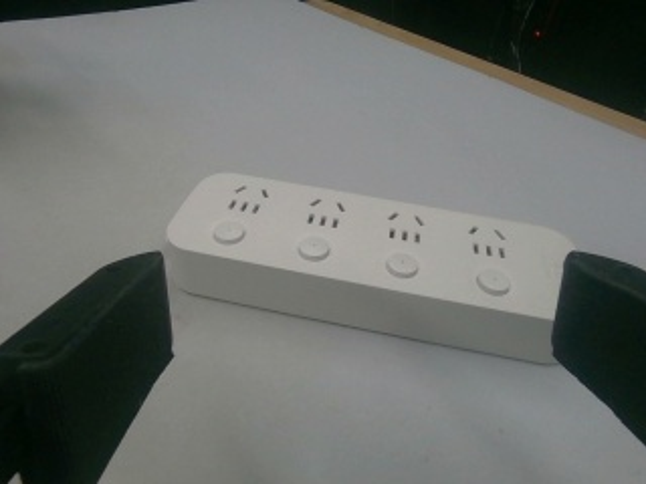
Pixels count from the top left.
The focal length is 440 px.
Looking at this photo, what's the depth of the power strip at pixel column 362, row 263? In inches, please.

8.1 in

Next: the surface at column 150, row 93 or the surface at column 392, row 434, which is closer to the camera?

the surface at column 392, row 434

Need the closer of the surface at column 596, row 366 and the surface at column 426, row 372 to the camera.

the surface at column 596, row 366

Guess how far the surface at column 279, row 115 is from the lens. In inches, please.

14.8 in

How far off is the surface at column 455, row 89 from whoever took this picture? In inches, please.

18.0 in

